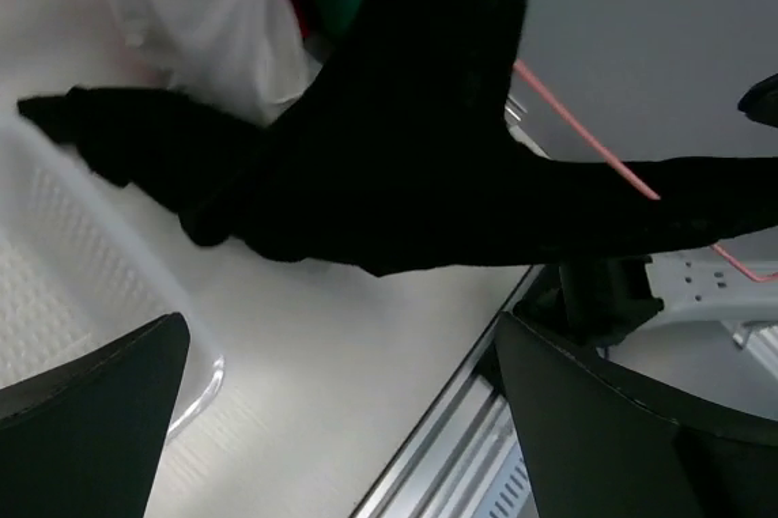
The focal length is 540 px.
Q1. How far does the TCP still need to travel forward to reach the level of the white basket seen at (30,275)?
a) 11 cm
b) 19 cm
A1. b

Q2. How far does the TCP still need to travel forward to reach the level of the black cloth seen at (407,197)?
a) 17 cm
b) 152 cm
c) 35 cm
d) 74 cm
A2. a

Q3. Right or left: which way to slide the gripper toward the black cloth seen at (407,197)?
a) right
b) left
A3. a

Q4. What direction, left or right, puts the gripper in line with the white basket?
a) left
b) right
A4. a

